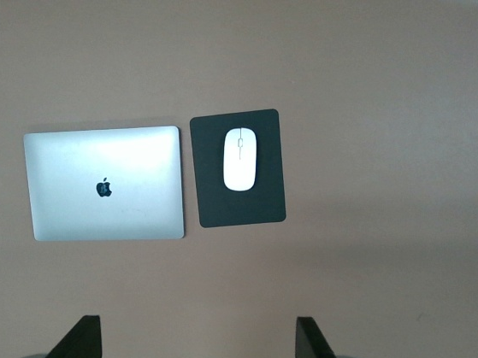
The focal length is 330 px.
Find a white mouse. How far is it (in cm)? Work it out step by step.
Location: (239, 144)
Edges: (239, 128), (239, 190)
Apparent size = 190 − 128 = 62 px
Real size ≈ 11.3 cm
Depth = focal length × real size ÷ apparent size = 330 × 11.3 ÷ 62 = 60.1 cm
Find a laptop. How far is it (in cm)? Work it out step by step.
Location: (103, 184)
Edges: (29, 189), (181, 182)
Apparent size = √((181 − 29)² + (189 − 182)²) = 152 px
Real size ≈ 30.5 cm
Depth = focal length × real size ÷ apparent size = 330 × 30.5 ÷ 152 = 66.2 cm
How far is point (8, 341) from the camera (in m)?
0.70
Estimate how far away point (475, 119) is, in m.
0.58
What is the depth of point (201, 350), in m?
0.67
